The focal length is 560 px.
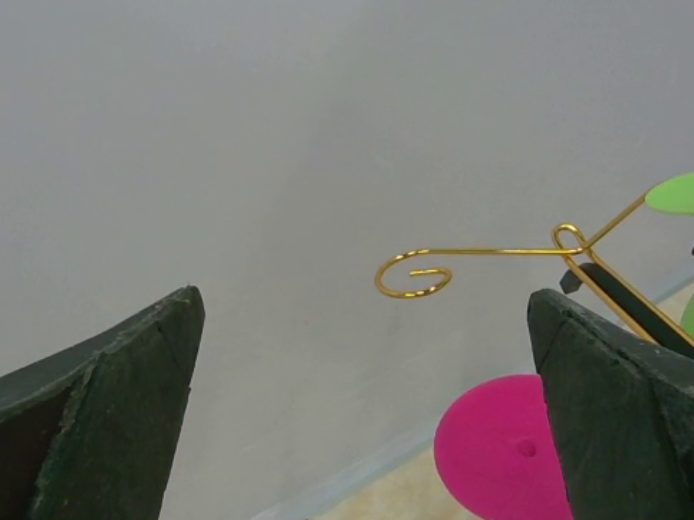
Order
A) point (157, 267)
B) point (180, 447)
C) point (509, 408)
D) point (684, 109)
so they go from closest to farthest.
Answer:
point (509, 408) < point (157, 267) < point (180, 447) < point (684, 109)

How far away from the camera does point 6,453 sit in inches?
2.84

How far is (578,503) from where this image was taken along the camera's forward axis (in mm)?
116

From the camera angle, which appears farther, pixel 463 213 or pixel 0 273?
pixel 463 213

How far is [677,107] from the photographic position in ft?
2.006

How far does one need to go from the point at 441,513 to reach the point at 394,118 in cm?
36.8

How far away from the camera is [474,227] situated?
55.7cm

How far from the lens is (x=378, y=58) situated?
449 mm

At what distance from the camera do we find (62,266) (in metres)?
0.415

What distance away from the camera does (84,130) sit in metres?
0.384

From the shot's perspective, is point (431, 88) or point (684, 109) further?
point (684, 109)

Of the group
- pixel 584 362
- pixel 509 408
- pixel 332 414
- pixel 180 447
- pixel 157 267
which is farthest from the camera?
pixel 332 414

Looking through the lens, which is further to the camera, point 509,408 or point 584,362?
point 509,408

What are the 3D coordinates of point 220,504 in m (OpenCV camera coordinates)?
(-0.123, 0.238, 0.560)

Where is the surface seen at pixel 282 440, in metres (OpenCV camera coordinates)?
(-0.063, 0.176, 0.561)

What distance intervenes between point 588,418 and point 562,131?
19.86 inches

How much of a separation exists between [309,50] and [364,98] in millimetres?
61

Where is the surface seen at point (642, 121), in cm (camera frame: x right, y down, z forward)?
(32.5, -15.2, 59.7)

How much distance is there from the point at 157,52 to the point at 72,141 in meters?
0.084

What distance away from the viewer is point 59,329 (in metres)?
0.432

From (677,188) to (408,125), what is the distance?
0.219 meters

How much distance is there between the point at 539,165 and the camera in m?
0.561

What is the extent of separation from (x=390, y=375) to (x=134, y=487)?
1.601ft
